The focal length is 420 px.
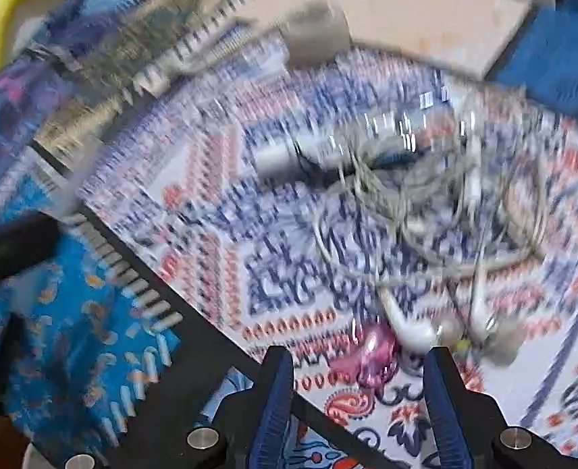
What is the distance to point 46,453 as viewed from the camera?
0.175 meters

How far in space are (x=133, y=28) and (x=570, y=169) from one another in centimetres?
41.0

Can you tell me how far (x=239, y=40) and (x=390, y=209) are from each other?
18.1 centimetres

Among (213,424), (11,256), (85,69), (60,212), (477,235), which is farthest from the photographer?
(85,69)

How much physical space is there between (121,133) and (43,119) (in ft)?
0.527

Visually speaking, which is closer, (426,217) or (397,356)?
(397,356)

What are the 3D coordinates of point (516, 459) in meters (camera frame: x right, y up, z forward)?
(0.042, -0.043, 0.062)

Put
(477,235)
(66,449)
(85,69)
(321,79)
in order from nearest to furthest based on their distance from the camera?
(477,235) < (66,449) < (321,79) < (85,69)

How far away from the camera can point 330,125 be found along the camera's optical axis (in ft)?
0.658

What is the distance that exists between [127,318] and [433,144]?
16.5 centimetres

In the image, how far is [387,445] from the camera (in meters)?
0.126

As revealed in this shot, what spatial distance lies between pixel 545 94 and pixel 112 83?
32.1 cm

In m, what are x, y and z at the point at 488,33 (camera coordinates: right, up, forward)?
(0.109, 0.118, 0.198)

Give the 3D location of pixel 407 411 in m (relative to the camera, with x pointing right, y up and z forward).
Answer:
(0.039, -0.060, 0.129)

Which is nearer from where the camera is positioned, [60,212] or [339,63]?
[339,63]

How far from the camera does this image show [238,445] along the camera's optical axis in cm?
7.7

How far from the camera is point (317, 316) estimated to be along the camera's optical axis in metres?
0.157

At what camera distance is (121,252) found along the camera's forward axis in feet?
0.697

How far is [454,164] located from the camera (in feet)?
0.545

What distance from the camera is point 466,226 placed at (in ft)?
0.497

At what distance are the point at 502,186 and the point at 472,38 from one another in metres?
0.103

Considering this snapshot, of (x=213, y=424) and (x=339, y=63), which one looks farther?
(x=339, y=63)

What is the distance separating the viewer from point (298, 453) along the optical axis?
13.5 cm
